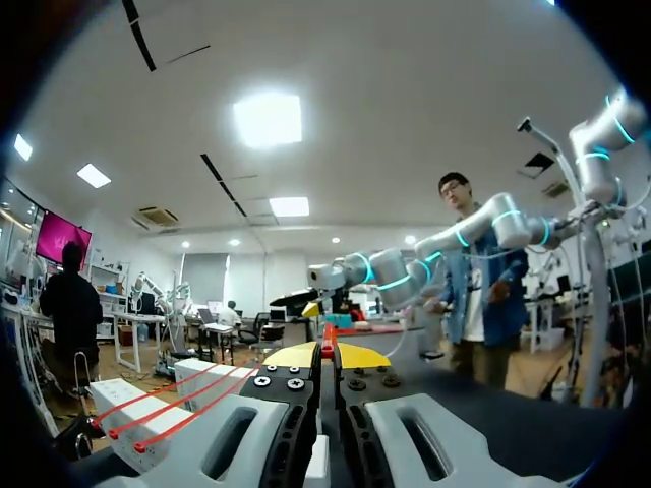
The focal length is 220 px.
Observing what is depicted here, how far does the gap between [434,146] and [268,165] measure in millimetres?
2011

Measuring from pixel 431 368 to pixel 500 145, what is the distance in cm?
278.7

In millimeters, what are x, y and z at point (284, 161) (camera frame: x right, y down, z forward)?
(-544, -1066, 2355)

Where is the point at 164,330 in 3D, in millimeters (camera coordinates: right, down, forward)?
(-3622, 1742, 3426)

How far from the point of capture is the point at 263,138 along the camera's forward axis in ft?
6.251

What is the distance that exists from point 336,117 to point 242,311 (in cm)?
476.3

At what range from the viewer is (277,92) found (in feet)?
4.650

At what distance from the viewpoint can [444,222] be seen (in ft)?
13.951

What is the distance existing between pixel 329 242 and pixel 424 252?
4.084m

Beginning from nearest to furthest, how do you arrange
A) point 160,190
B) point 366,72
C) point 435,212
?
point 366,72 → point 160,190 → point 435,212

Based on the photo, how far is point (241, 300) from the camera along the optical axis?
5101 mm

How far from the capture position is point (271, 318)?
466.3cm

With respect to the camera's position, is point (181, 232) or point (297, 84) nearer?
point (297, 84)

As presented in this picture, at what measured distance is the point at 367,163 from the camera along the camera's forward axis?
2.463 meters

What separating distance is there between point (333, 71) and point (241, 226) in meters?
3.391

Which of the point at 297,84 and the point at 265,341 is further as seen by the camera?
the point at 265,341

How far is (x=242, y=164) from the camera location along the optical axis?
7.564 ft

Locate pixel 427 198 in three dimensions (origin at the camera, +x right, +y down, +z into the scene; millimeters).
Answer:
(1651, -890, 3320)

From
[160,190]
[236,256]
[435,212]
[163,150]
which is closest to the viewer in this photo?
[163,150]

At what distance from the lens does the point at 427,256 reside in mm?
849

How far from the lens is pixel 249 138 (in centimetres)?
187.5

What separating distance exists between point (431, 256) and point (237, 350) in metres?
4.666
